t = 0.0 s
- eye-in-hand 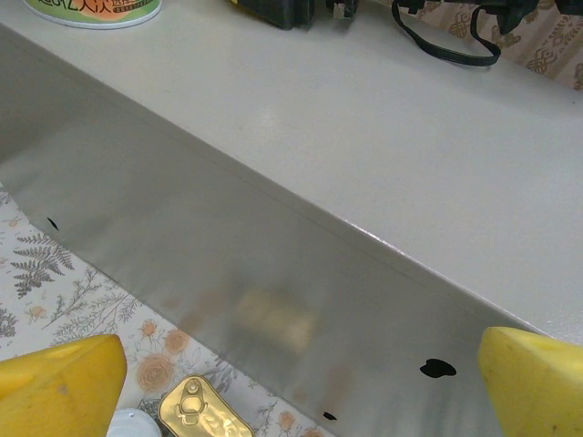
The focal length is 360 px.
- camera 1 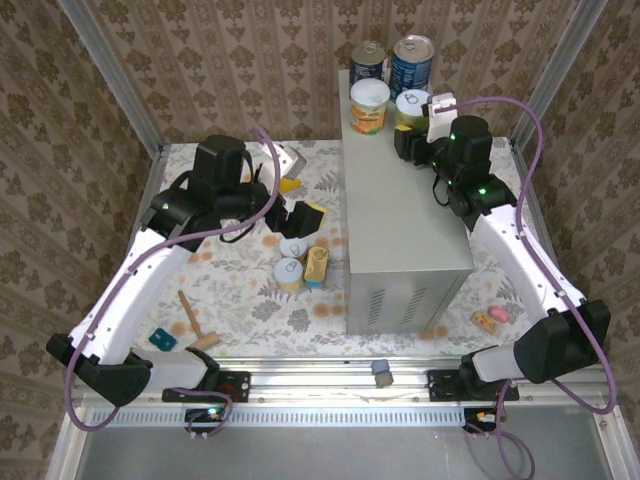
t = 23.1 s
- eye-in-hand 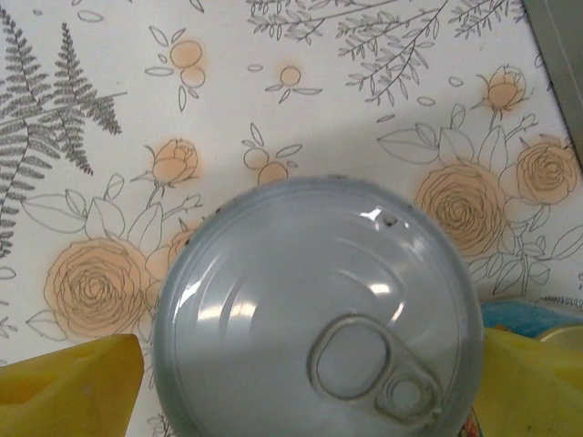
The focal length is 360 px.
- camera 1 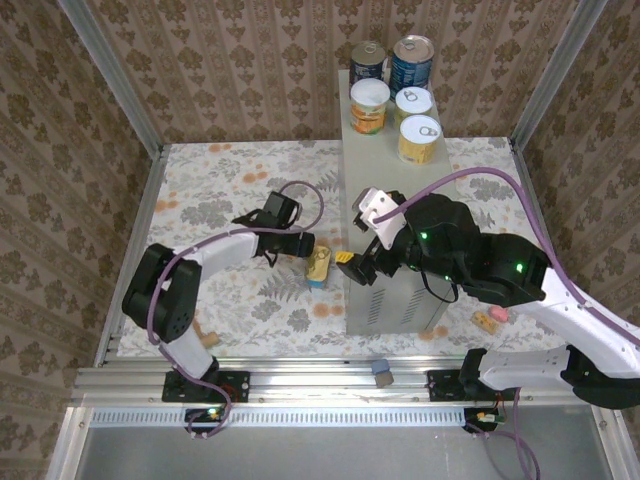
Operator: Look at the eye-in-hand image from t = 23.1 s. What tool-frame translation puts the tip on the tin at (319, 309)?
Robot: Right 0.4 cm, then up 2.0 cm, then back 0.9 cm.
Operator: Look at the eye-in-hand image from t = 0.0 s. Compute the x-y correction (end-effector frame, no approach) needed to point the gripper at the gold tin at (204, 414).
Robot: Left 9.3 cm, then down 26.1 cm.
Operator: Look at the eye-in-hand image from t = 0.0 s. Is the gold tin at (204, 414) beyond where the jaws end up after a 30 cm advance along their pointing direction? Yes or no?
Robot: No.
